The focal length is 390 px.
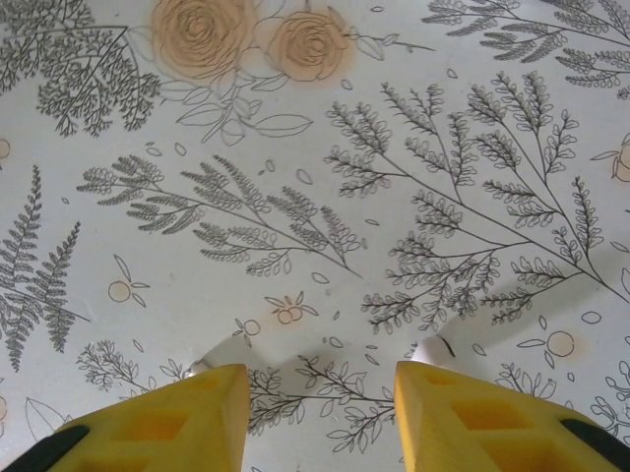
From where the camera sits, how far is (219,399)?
0.238 feet

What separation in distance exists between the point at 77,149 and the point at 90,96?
21mm

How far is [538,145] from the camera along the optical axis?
134 mm

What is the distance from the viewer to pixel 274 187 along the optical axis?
0.140 m

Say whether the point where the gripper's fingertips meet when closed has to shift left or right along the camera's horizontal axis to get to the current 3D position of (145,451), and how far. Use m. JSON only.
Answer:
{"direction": "left", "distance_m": 0.028}

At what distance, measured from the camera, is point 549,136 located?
0.134m

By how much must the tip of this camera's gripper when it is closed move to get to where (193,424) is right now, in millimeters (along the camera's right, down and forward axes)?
(-22, -3, -28)

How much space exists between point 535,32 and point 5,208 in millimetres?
208

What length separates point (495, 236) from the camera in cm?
13.5

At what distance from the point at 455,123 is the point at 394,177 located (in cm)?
2.9

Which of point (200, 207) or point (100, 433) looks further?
point (200, 207)

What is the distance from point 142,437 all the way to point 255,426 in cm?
7.6

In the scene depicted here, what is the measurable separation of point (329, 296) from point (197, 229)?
0.054 meters

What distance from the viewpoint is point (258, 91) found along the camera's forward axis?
14.2 centimetres

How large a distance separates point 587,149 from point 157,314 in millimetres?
165

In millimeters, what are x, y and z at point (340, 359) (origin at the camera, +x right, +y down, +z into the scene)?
(8, 44, 137)

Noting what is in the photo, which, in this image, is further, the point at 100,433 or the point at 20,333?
the point at 20,333

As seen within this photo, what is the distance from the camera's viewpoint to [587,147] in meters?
0.133

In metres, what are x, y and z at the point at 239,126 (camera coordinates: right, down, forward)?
(-0.029, -0.040, 0.142)

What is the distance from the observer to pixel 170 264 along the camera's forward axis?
0.143 meters

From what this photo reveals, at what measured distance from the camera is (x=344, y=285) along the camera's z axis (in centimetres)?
13.8

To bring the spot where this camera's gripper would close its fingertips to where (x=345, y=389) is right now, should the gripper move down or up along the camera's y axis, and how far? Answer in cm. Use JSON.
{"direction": "down", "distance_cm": 2.0}

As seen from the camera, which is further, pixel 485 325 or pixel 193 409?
pixel 485 325

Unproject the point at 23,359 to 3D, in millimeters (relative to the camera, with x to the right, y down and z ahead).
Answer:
(-113, 47, 146)

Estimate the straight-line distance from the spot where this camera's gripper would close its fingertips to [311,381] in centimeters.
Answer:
4.8
